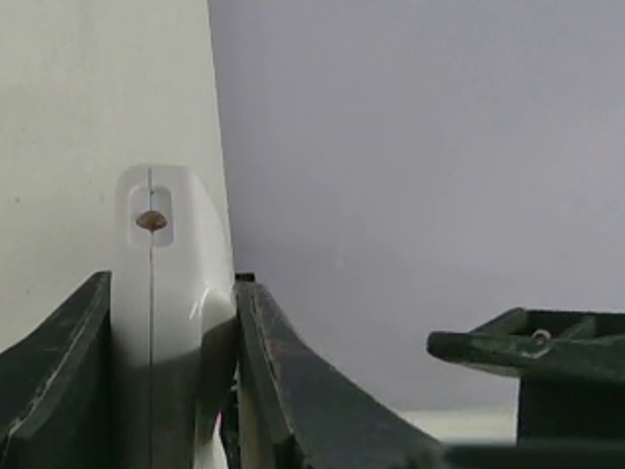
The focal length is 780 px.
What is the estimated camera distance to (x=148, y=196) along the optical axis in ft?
0.46

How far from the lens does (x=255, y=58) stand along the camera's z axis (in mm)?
787

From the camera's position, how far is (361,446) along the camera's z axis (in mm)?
75

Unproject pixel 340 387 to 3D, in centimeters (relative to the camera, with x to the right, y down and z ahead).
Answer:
(0.3, 1.8, 9.4)

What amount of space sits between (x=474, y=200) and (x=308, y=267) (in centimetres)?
18.0

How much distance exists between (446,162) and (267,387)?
0.70 metres

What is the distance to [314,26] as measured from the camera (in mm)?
771

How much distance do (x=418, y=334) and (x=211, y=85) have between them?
12.87 inches

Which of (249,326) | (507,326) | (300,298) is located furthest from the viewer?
(300,298)

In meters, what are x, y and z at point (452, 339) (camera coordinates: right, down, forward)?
(0.036, 0.028, 0.212)

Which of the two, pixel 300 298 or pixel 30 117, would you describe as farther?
pixel 300 298

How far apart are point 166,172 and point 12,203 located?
299 mm

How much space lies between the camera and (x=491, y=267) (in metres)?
0.79

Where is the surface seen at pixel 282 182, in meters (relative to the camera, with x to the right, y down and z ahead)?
(-0.032, -0.054, 0.809)

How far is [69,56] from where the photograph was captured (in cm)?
47.9

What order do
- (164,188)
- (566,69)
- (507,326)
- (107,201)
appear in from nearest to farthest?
1. (164,188)
2. (507,326)
3. (107,201)
4. (566,69)

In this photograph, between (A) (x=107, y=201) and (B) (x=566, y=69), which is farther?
(B) (x=566, y=69)

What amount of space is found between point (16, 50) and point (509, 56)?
482 millimetres

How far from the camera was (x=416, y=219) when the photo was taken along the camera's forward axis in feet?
2.60

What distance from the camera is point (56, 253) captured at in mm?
455

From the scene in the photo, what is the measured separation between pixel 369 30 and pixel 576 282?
0.31m

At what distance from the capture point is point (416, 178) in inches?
30.85
